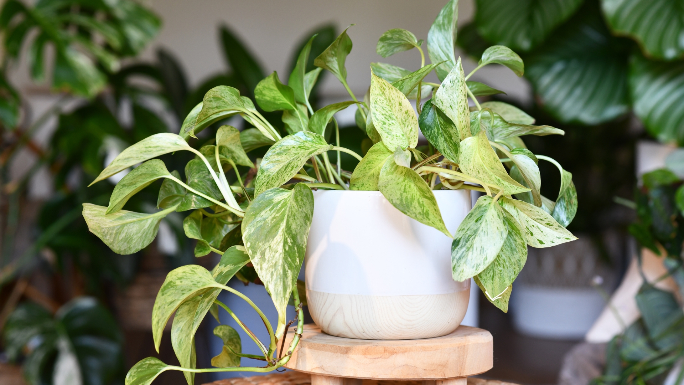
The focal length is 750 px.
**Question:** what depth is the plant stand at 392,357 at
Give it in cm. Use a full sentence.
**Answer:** The picture puts the plant stand at 392,357 at a depth of 63.4 cm.

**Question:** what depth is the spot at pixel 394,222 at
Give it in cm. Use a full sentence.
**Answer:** The picture puts the spot at pixel 394,222 at a depth of 65.3 cm.

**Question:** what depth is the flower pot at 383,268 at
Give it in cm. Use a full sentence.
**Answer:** The picture puts the flower pot at 383,268 at a depth of 65.2 cm.

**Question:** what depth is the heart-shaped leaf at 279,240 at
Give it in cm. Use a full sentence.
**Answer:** The picture puts the heart-shaped leaf at 279,240 at a depth of 59.1 cm.

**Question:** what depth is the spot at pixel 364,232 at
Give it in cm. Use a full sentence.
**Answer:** The picture puts the spot at pixel 364,232 at a depth of 65.7 cm.

